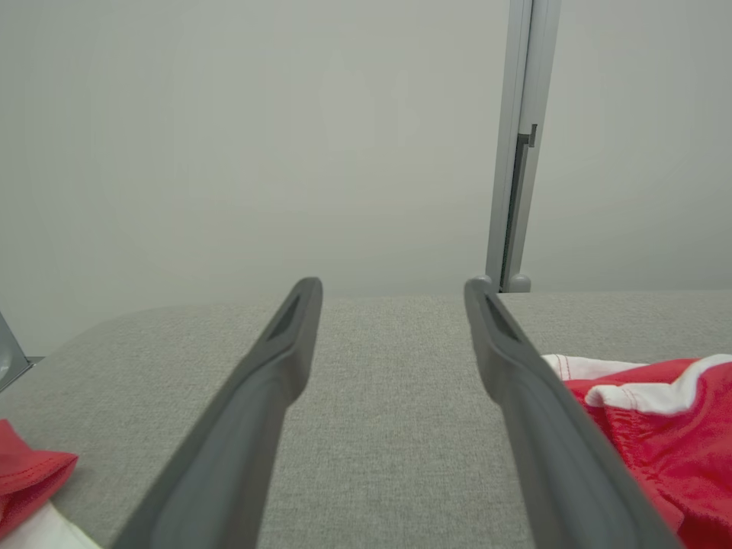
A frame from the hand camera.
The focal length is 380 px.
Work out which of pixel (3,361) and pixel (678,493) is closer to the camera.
Pixel (678,493).
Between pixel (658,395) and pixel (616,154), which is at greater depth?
Pixel (616,154).
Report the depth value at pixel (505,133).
55.0 centimeters.
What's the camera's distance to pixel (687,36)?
45.6 centimeters.
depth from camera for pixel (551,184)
57.7 centimeters.
